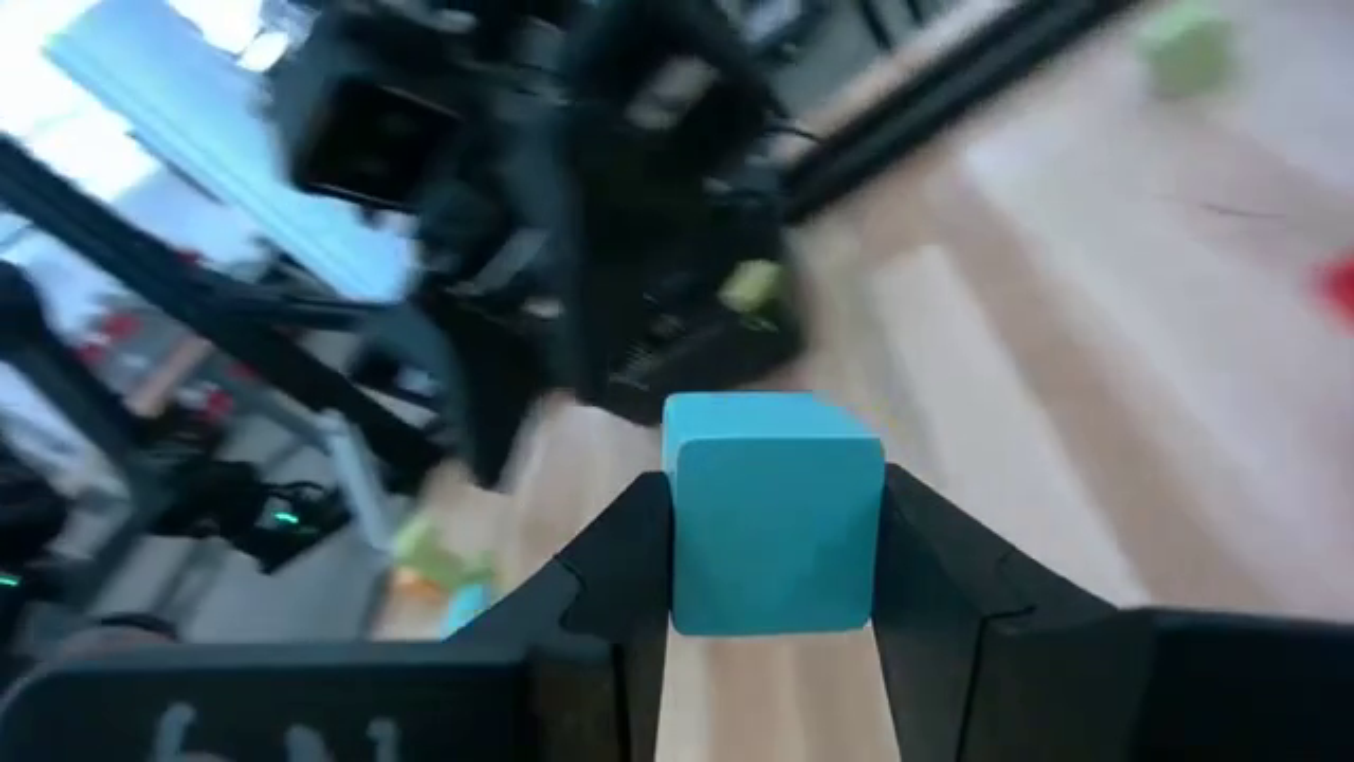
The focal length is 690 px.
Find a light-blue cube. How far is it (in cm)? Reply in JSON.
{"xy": [773, 462], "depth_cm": 9.3}
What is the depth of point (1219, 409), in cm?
23.2
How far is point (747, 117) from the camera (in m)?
0.20
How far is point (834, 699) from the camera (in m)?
0.26
